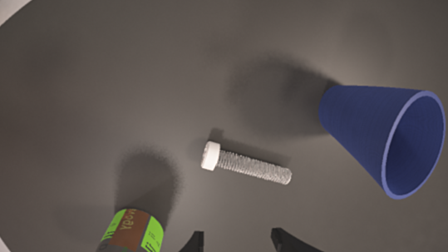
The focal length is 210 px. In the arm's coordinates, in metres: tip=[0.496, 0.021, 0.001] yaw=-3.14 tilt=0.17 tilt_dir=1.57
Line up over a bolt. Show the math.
Bolt: at (243, 164)
Going straight down, the gripper lands at: (227, 163)
Gap right in the picture ≈ 0.013 m
Gap up in the picture ≈ 0.007 m
Picture right, in the arm's axes = (cos(yaw), sin(yaw)) = (cos(-3.14), sin(-3.14)) = (-1.000, -0.002)
Picture up, in the arm's axes = (-sin(yaw), cos(yaw)) = (0.002, -1.000)
Move = gap right * picture right + gap up * picture up = 0.013 * (-1.000, -0.002) + 0.007 * (0.002, -1.000) = (-0.013, -0.007) m
Goal = tip + move = (0.496, 0.021) + (-0.013, -0.007) = (0.483, 0.014) m
Length of the move = sqrt((-0.013)^2 + (-0.007)^2) = 0.015 m
Lined up before the move (within 0.02 m)? 0.015 < 0.02, so yes
